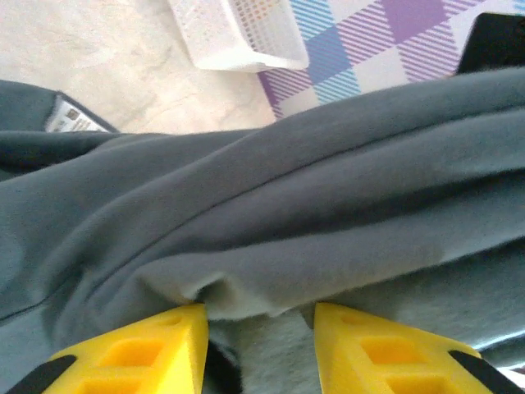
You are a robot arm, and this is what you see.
When adding a border on one side to centre the small white sewn-in label at x=75, y=121, which side gets the border, right or left?
Answer: left
Looking at this photo's reflection in a mirror, which side of the picture is the small white sewn-in label at x=75, y=121 on, left or right?
Answer: right
